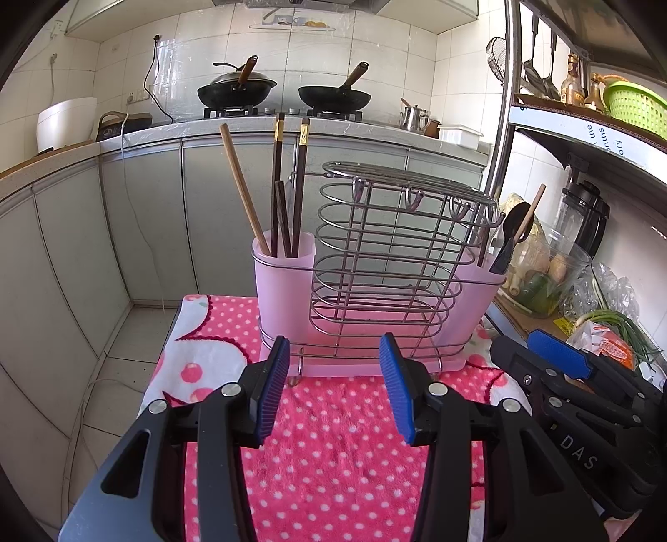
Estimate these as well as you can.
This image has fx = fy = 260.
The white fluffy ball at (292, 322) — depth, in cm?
Can't see any white fluffy ball.

What's the camera depth reading for the pink polka-dot towel at (334, 438), in cm?
23.1

How much is the distance from the surface at (465, 307) to the surface at (541, 189), in cm?
17.1

At which pixel can you see any counter, and how far away, in cm?
(259, 127), 67.8 cm

Find a pink utensil holder and give the pixel.
(284, 288)

